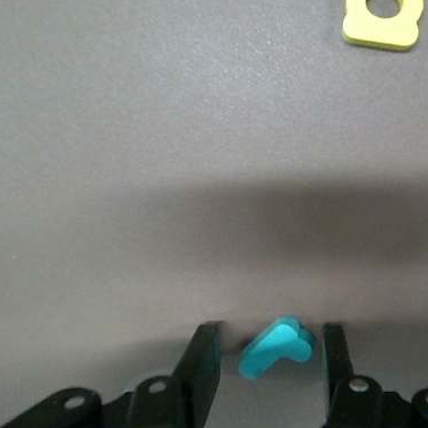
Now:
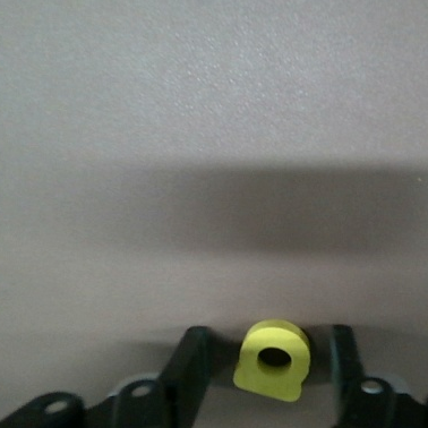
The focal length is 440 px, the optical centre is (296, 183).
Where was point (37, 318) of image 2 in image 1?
[130, 4]
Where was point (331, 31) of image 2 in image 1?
out of view
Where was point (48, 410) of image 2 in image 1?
on the gripper
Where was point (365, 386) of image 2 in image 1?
on the gripper
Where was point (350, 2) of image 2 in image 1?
out of view
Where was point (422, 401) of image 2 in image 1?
on the gripper
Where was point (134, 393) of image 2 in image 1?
on the gripper
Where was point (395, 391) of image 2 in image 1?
on the gripper
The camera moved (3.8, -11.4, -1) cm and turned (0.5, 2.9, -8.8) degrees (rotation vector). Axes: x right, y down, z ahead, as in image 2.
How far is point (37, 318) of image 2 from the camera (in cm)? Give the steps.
In image 1: (130, 4)
Lens distortion: small
With the camera's turn undone = (130, 4) rotated by (-0.5, -2.9, 8.8) degrees = (135, -20)
Disparity in y = -20 - 318 = -338 px
Pixels from centre = -20 - 183 = -203 px
Depth = (focal length * move down - pixels from centre * move ahead) / disparity = (440 * (-11.4) - (-203) * (-1)) / (-338) = (-5016 - 203) / (-338) = -5219 / (-338) = 15.4 cm
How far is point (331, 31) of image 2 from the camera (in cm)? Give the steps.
In image 1: out of view, so can't triangulate
Estimated depth ~ 14.2 cm
